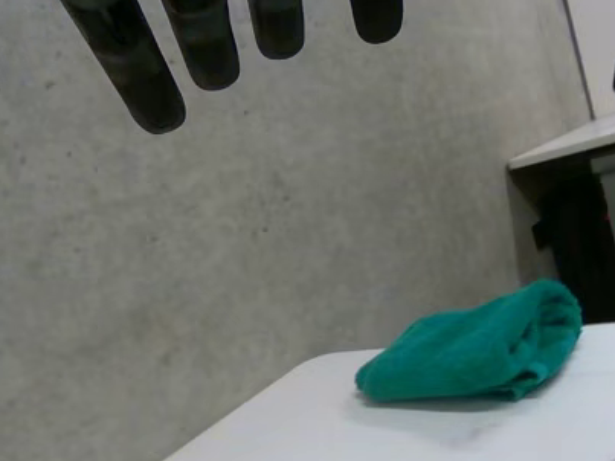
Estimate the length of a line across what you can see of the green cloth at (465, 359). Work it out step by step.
True size ≈ 24.0 cm
Endpoints: (364, 392), (581, 323)
Size in pixels = √((581 - 364)² + (392 - 323)²) = 228 px
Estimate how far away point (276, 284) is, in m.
0.90
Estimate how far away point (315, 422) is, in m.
0.66
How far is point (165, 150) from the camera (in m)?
0.77
